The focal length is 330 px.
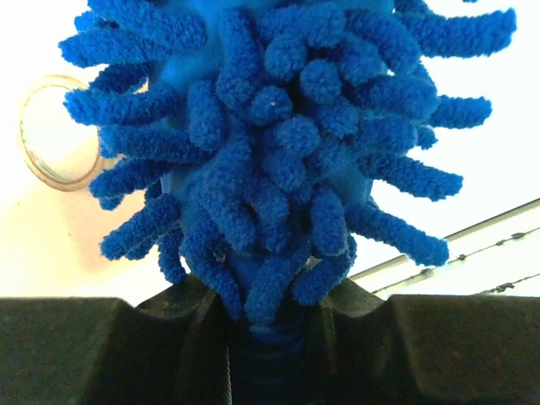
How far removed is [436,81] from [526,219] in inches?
4.11

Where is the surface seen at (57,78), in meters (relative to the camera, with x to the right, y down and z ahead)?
(-0.171, -0.099, 0.263)

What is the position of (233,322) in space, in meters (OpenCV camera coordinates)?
(-0.010, 0.033, 0.090)

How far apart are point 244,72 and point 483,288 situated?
0.233m

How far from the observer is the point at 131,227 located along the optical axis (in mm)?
81

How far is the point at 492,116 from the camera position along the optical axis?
0.201 metres

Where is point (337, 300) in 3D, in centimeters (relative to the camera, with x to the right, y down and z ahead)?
(1.7, 2.5, 8.4)

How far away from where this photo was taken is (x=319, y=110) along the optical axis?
0.225ft

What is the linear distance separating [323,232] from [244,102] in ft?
0.104

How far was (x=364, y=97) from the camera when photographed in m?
0.067

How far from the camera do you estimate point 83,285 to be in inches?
12.17

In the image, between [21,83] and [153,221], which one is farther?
[21,83]

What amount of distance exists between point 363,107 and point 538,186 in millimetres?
200

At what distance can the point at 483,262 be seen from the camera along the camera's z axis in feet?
0.719

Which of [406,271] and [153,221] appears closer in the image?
[153,221]

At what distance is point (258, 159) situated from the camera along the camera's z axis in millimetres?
72

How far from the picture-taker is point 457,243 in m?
0.221

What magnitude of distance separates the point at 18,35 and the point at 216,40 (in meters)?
0.298

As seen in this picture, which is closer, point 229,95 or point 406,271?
point 229,95

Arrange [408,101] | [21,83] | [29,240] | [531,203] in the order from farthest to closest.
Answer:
1. [29,240]
2. [21,83]
3. [531,203]
4. [408,101]

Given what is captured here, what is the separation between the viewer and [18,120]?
281 mm

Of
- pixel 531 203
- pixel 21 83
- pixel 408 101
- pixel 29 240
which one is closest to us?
pixel 408 101

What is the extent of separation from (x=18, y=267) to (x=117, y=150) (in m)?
0.346
